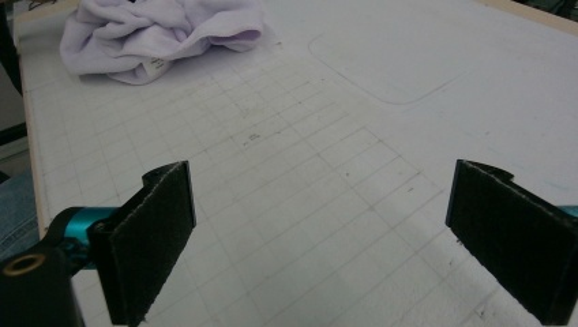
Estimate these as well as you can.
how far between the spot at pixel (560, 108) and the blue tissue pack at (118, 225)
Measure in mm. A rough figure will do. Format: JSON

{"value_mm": null}

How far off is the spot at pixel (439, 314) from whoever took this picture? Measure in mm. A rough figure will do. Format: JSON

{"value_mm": 155}

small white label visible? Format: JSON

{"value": true}

